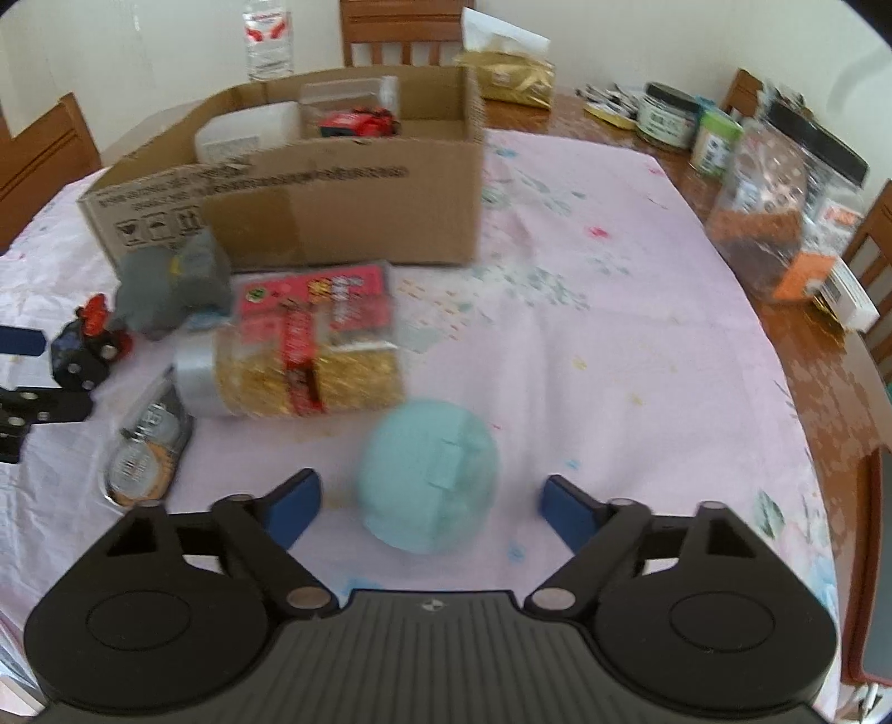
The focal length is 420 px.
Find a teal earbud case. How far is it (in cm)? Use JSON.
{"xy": [427, 482], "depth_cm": 12.7}
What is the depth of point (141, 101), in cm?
96.9
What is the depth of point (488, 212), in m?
0.268
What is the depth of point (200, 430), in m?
0.168
